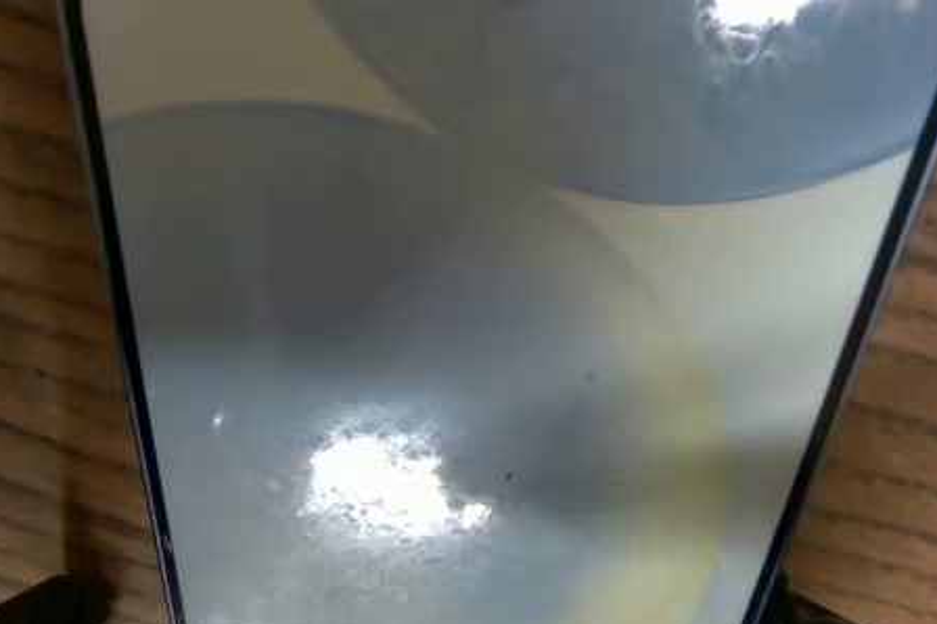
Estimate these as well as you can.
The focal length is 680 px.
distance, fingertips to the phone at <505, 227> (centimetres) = 5.7
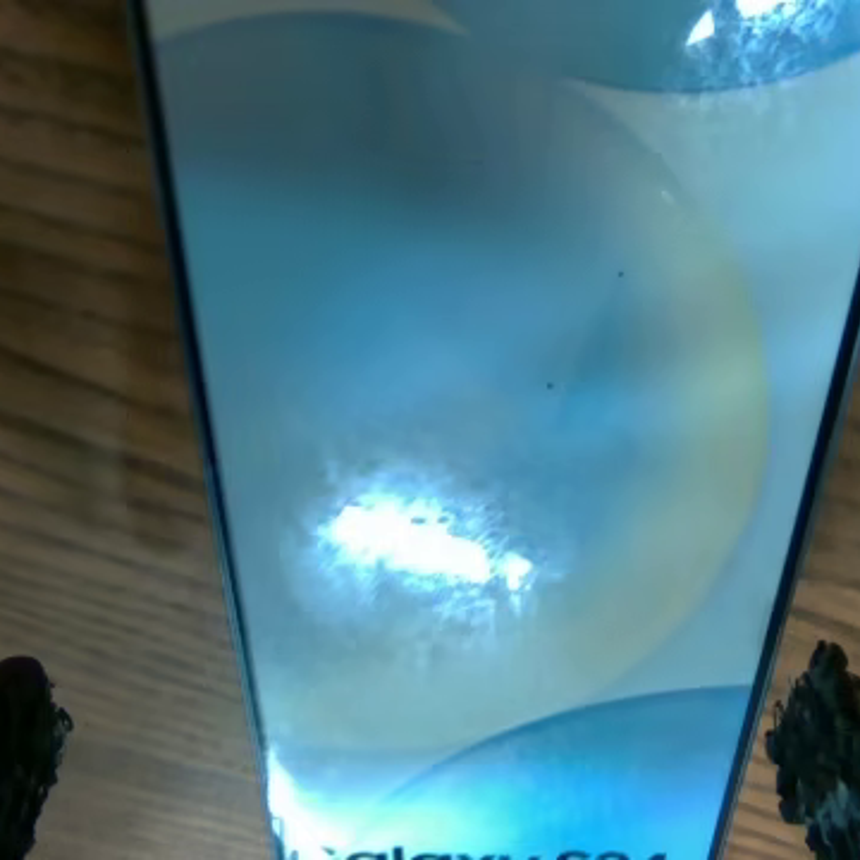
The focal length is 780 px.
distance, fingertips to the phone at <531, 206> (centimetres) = 6.0
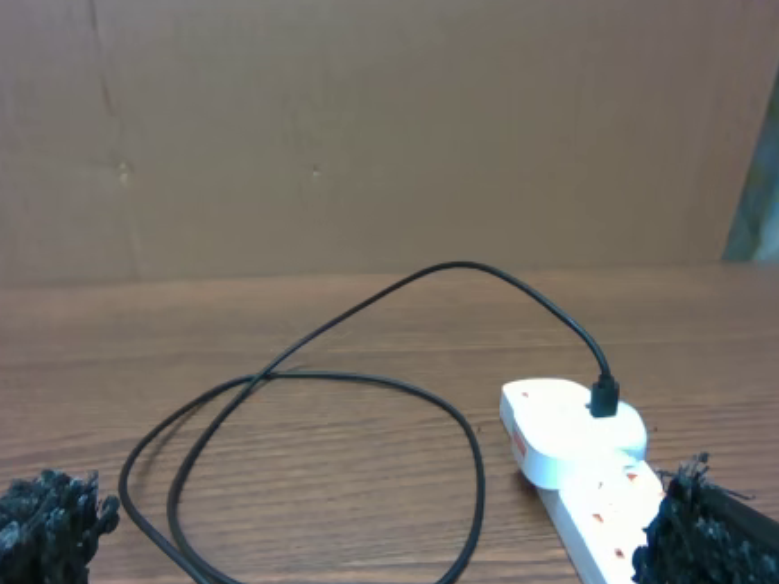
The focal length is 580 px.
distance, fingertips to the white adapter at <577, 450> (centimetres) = 24.1
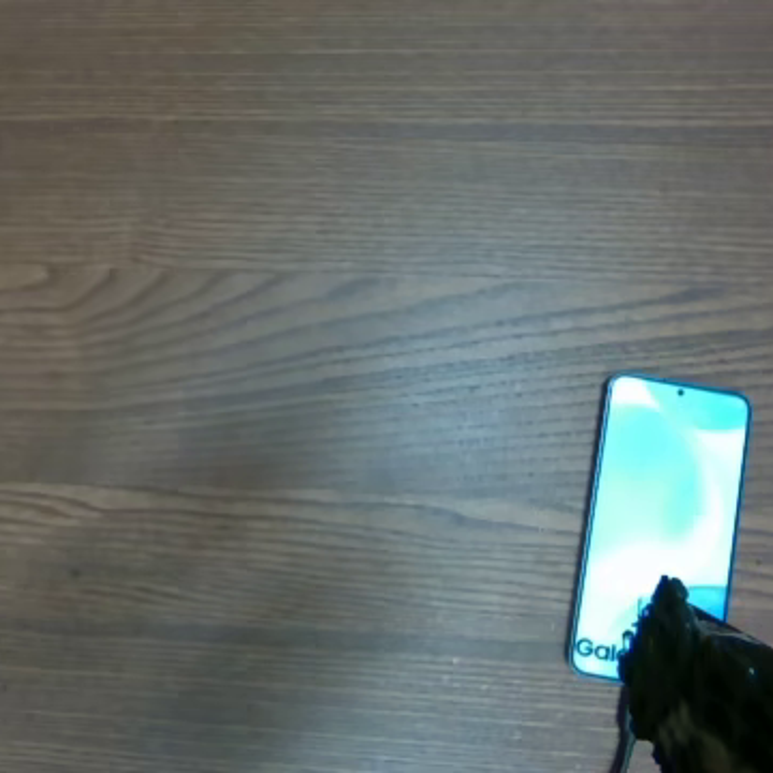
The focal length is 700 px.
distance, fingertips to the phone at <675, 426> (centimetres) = 33.0
